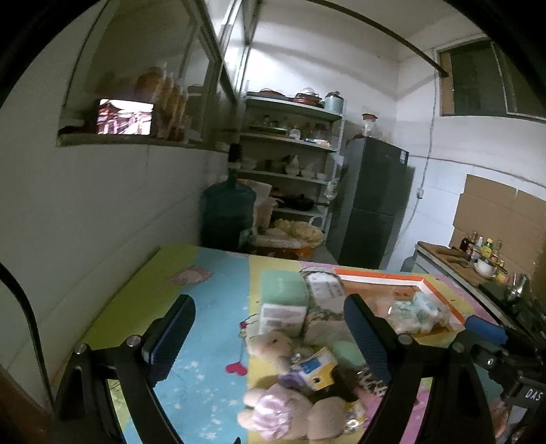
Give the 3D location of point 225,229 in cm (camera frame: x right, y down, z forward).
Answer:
(-23.4, -5.0, 106.6)

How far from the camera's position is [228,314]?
326 millimetres

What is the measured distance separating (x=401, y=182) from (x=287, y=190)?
1.27 metres

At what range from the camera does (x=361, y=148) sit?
1769 millimetres

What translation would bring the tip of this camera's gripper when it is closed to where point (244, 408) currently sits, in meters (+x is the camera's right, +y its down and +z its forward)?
(-0.030, 0.155, 0.046)

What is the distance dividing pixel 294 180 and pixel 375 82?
5.958 ft

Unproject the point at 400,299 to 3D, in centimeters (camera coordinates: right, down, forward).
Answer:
(30.8, 14.4, 41.8)

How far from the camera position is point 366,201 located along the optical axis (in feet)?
6.33

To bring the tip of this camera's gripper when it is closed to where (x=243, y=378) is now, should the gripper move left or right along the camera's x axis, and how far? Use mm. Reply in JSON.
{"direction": "left", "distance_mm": 35}

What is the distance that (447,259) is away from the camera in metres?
0.95

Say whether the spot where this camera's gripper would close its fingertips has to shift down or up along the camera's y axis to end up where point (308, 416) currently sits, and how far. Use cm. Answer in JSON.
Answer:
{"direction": "down", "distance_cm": 13.1}

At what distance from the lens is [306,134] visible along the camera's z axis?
2.12 m

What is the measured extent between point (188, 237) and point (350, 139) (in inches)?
87.36

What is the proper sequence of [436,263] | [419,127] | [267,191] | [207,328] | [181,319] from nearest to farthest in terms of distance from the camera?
[181,319] < [207,328] < [436,263] < [267,191] < [419,127]

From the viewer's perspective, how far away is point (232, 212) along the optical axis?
41.08 inches

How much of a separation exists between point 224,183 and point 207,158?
0.16 m

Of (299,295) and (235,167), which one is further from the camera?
(235,167)

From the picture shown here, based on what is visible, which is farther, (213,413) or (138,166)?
(138,166)

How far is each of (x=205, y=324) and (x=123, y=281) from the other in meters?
0.20

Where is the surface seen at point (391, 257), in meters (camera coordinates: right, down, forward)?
(1.451, 0.228, 2.235)

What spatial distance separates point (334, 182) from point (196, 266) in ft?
6.03

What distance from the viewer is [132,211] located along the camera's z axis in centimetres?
36.3

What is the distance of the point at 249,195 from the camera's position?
1052 millimetres

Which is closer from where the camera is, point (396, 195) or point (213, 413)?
point (213, 413)

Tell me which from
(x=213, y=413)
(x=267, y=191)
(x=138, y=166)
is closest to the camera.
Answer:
(x=213, y=413)

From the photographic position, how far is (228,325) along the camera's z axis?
0.30 m

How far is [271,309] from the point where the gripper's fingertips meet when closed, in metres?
0.16
